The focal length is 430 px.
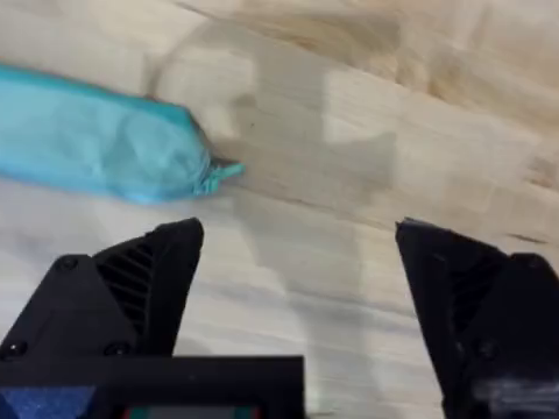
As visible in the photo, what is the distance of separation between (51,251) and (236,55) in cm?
24.0

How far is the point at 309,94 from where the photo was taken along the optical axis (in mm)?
376

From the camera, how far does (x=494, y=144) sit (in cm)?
41.4

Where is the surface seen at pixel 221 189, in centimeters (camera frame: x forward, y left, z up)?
(39.4, 5.3, 1.9)

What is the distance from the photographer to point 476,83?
1.284 feet

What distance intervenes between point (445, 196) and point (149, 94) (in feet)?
0.970

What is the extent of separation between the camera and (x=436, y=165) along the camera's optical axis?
0.413 m

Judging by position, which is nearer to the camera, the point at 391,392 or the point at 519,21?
the point at 519,21

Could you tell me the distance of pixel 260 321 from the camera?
0.443 meters

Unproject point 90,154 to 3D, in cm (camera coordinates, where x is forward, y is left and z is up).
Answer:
(30.8, 13.4, 3.9)

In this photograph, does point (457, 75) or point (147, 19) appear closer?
point (147, 19)

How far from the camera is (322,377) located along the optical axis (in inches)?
18.78

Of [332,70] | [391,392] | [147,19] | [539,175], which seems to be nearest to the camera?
[147,19]

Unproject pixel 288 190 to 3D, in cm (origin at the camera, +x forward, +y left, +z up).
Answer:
(40.2, -0.8, 1.8)

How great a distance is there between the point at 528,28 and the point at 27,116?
427mm

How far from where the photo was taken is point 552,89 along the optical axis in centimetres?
40.3

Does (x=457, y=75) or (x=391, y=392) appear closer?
(x=457, y=75)

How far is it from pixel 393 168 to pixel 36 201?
1.056 feet

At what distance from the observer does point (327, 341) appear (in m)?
0.463

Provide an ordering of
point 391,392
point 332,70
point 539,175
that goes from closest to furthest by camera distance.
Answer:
point 332,70, point 539,175, point 391,392

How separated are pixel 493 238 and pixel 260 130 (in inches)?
10.80

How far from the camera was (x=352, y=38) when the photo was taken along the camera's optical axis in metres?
0.365

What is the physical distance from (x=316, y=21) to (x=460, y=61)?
0.140 metres
